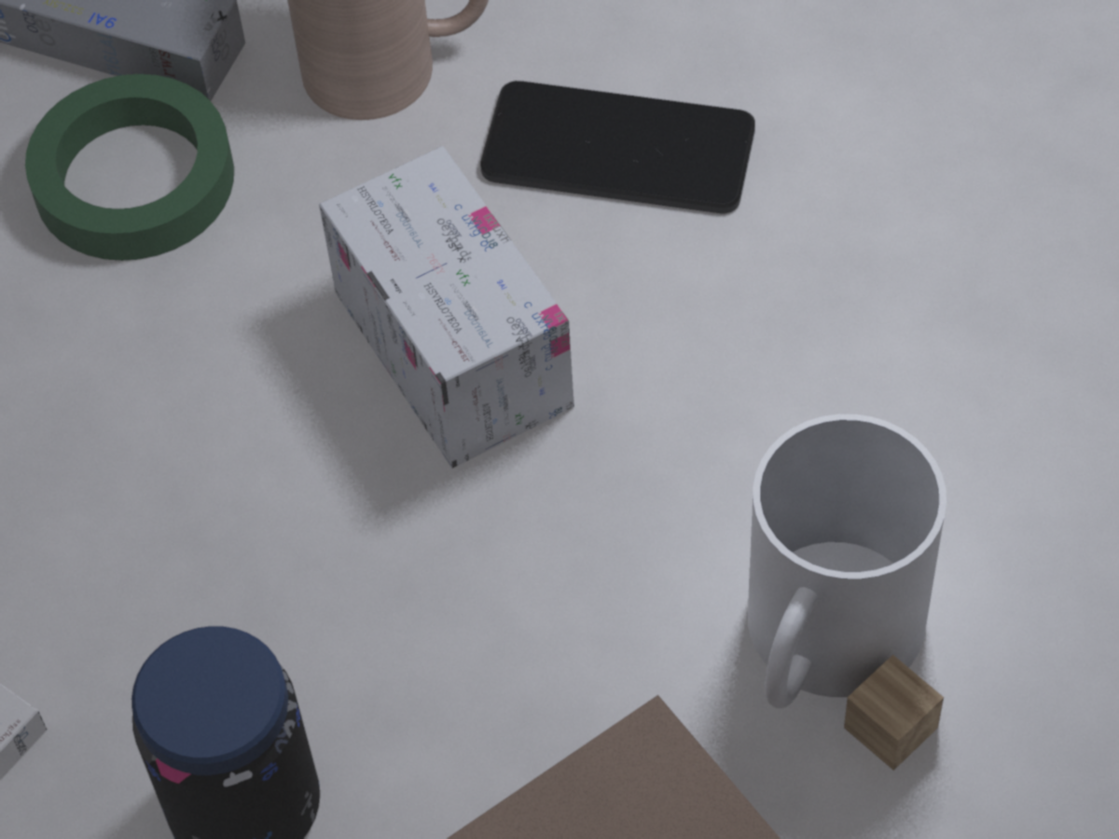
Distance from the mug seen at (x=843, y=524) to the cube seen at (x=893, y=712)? I get 0.11 m.
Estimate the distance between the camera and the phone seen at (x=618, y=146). About 1.40 m from the camera.
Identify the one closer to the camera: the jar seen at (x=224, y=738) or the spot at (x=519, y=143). The jar seen at (x=224, y=738) is the nearer one.
